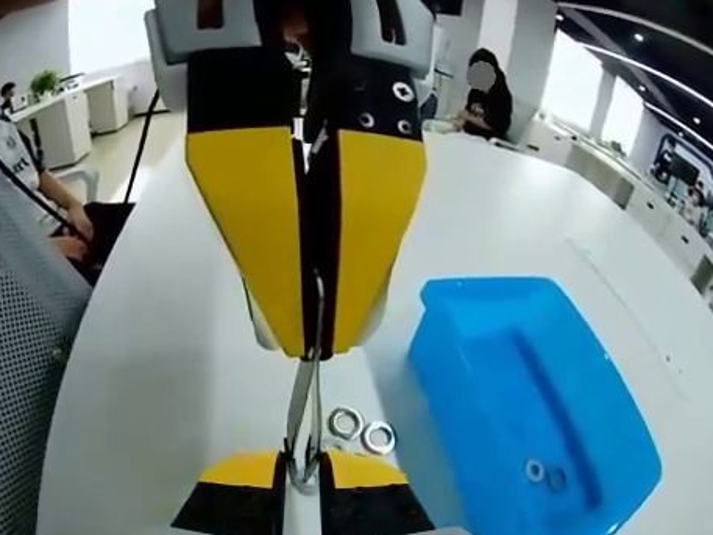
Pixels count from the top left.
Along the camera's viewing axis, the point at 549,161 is 271.1cm out.
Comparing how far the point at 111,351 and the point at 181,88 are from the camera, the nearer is the point at 181,88.
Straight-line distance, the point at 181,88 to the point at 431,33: 6.7cm.
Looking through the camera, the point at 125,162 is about 214.2cm away.
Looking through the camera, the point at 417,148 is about 6.9cm away.
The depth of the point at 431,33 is 7.5cm.
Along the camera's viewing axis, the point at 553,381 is 20.0cm out.
